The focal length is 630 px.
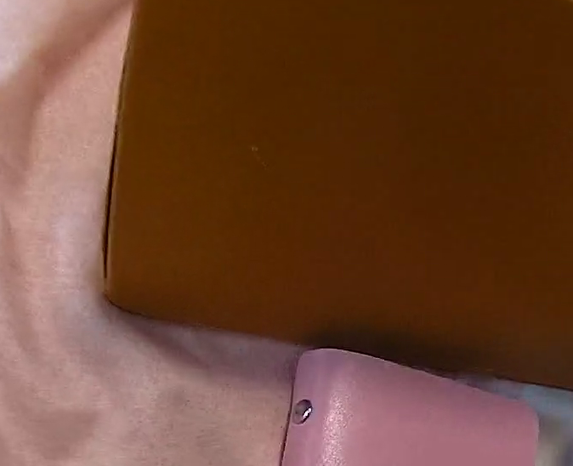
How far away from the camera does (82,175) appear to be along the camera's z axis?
0.618ft

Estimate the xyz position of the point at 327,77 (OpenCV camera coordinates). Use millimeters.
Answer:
(7, -27, 108)

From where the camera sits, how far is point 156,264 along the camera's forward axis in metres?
0.150

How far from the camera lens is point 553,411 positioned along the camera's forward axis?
185 mm

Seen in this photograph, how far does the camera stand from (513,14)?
95 mm

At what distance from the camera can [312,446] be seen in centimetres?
14.8

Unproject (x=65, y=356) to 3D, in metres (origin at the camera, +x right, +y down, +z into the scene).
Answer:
(-0.058, 0.030, 0.156)

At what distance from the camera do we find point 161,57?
4.18 inches

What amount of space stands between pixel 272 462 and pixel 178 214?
6.6 centimetres

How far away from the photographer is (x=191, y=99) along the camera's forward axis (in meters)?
0.113

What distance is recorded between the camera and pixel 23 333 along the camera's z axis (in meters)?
0.155

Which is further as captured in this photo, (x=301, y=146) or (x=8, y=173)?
(x=8, y=173)

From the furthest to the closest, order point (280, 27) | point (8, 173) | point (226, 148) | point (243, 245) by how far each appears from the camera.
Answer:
point (8, 173) > point (243, 245) > point (226, 148) > point (280, 27)

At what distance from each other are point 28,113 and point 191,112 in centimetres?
10.0

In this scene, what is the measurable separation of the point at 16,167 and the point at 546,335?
6.34 inches

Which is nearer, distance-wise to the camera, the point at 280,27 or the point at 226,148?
the point at 280,27

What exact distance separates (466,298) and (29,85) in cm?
14.9

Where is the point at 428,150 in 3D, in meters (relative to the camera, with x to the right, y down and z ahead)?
(0.026, -0.016, 0.118)

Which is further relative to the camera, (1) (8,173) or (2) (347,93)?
(1) (8,173)

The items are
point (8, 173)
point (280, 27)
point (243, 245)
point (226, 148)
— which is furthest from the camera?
point (8, 173)

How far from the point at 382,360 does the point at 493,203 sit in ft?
0.180

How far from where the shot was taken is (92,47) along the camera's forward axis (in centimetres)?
21.7

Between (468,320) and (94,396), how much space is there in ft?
0.324
